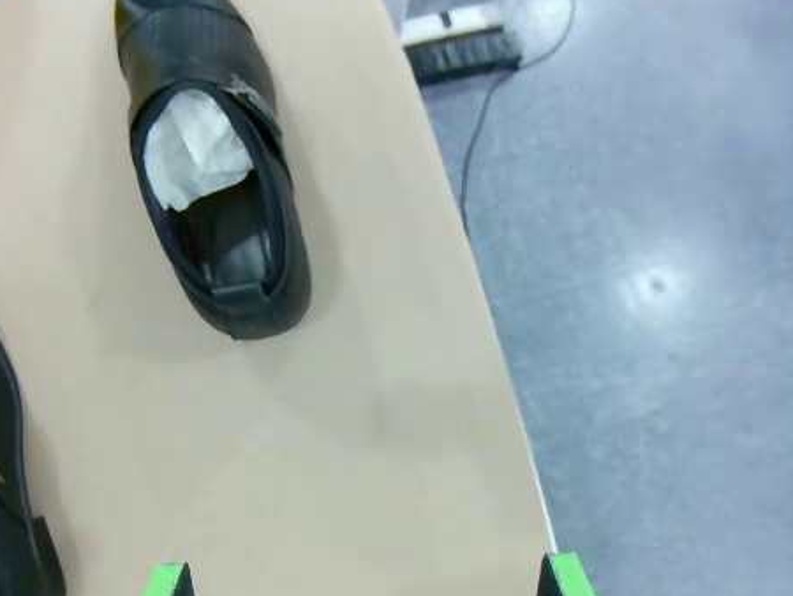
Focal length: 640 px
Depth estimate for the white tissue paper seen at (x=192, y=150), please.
Approximately 319mm.
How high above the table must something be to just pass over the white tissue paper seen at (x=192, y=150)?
Approximately 87mm.
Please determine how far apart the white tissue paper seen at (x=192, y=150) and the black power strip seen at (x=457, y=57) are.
Approximately 1101mm.
